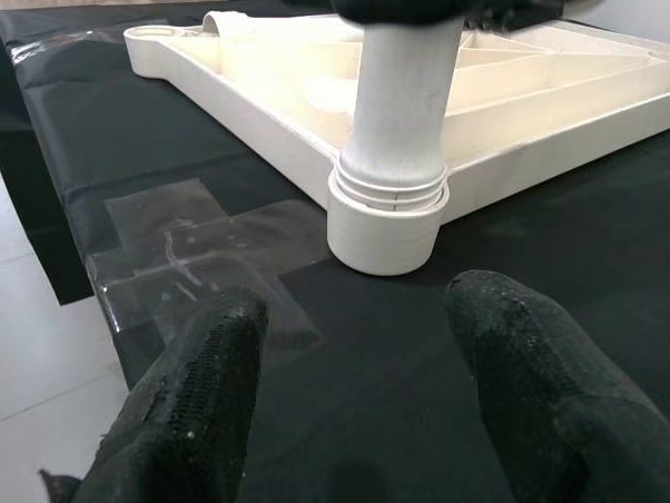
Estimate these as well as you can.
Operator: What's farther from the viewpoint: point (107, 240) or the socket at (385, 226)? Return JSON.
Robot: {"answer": "point (107, 240)"}
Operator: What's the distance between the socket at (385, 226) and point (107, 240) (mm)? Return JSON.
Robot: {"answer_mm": 143}
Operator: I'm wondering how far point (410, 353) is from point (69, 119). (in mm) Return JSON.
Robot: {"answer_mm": 310}
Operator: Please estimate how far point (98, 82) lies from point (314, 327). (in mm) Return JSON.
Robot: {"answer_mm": 336}
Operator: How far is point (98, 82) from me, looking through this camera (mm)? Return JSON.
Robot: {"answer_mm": 393}
